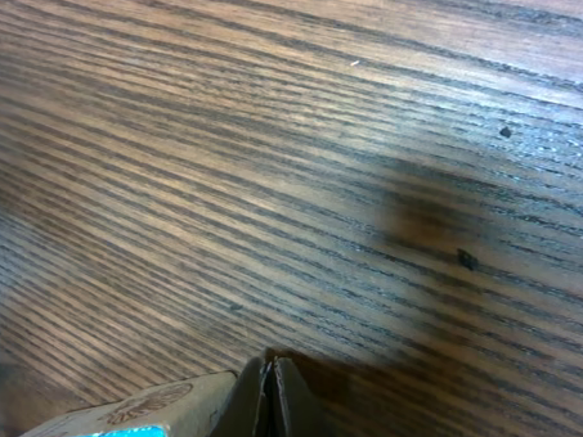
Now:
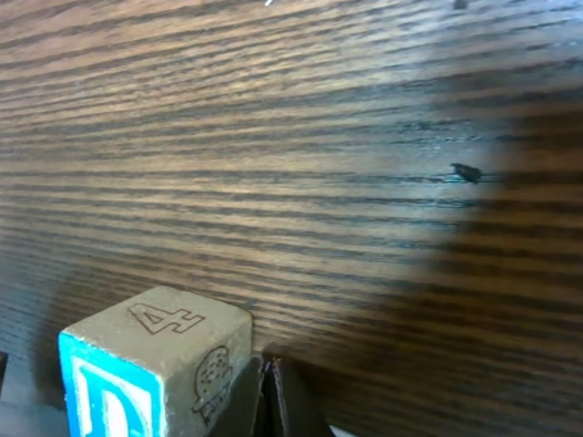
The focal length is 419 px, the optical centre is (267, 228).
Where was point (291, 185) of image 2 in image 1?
[315, 218]
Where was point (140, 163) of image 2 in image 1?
[172, 147]
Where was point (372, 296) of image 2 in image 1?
[354, 334]
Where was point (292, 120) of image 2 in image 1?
[338, 165]
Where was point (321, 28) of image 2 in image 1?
[390, 103]
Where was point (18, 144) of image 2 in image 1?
[37, 78]
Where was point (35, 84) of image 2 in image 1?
[85, 31]
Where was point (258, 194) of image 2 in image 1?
[281, 215]
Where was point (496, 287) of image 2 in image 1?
[459, 356]
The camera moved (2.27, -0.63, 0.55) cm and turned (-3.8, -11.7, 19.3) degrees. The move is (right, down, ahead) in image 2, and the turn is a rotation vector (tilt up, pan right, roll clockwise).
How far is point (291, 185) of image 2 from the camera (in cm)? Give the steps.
In image 1: (315, 218)
Lens distortion: small
With the camera's turn undone = (315, 218) rotated by (3.8, 11.7, -19.3) degrees = (393, 159)
Disparity in x = 393 − 291 = 102 px
Pixels from centre = 393 − 267 = 126 px
Depth = (focal length × move right − pixels from centre × move ahead) ÷ disparity = (419 × 2.27 − 126 × 0.55) ÷ 102 = (951.13 − 69.3) ÷ 102 = 881.83 ÷ 102 = 8.6 cm
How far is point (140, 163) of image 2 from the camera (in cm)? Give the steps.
In image 1: (172, 147)
Lens distortion: small
With the camera's turn undone = (172, 147) rotated by (3.8, 11.7, -19.3) degrees = (232, 143)
Disparity in x = 232 − 140 = 92 px
Pixels from centre = 232 − 267 = -35 px
Depth = (focal length × move right − pixels from centre × move ahead) ÷ disparity = (419 × 2.27 − (-35) × 0.55) ÷ 92 = (951.13 − (-19.25)) ÷ 92 = 970.38 ÷ 92 = 10.5 cm
